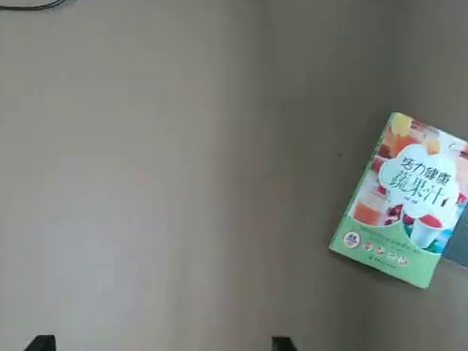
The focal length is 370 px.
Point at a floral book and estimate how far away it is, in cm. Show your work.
Location: (422, 175)
Edge pixels: (399, 277), (458, 139)
Size in the image = √((458 - 399)² + (277 - 139)²) = 150 px
True size ≈ 23.9 cm
Depth = focal length · true size / size in the image = 370 · 23.9 / 150 = 59.0 cm
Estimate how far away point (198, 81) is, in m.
0.57
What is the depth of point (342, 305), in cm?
62.0
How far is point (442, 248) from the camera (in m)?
0.59
